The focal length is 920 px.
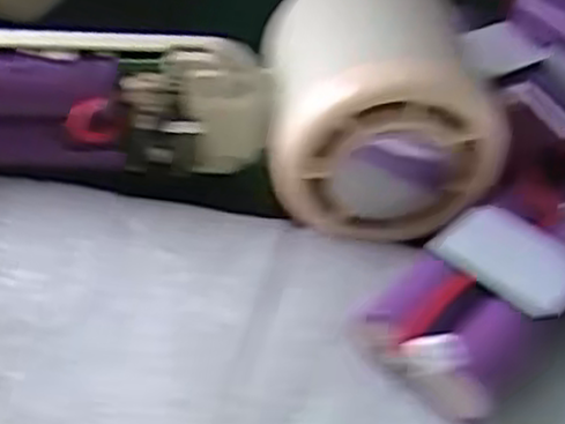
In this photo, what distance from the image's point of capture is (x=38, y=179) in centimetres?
25.3

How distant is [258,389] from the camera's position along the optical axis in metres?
0.207

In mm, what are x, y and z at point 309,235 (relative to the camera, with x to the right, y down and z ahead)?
(7, 6, 242)

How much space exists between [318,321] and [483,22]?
0.122 metres

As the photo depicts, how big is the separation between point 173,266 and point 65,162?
46 mm

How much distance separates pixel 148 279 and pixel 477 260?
80mm

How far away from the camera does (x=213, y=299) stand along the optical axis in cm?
22.3

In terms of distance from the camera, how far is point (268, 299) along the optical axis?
0.225m

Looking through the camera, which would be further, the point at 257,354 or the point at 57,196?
the point at 57,196

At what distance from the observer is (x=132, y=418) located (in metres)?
0.201

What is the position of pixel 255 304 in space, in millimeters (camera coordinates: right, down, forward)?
(-6, 22, 224)

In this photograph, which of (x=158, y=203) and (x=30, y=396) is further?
(x=158, y=203)

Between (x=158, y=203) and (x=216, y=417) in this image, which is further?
(x=158, y=203)

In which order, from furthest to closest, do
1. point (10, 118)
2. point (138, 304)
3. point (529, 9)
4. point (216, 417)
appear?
point (529, 9) → point (10, 118) → point (138, 304) → point (216, 417)

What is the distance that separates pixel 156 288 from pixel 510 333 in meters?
0.084

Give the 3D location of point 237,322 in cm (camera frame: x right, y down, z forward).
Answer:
(-1.1, 2.6, 21.9)

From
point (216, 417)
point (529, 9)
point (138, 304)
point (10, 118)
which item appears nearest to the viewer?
point (216, 417)

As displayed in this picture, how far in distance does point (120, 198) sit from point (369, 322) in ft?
0.266

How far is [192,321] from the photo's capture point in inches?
8.58

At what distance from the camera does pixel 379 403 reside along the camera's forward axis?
206mm

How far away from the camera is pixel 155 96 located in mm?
234

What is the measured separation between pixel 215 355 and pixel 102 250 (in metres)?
0.043

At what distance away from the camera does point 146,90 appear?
0.234 metres
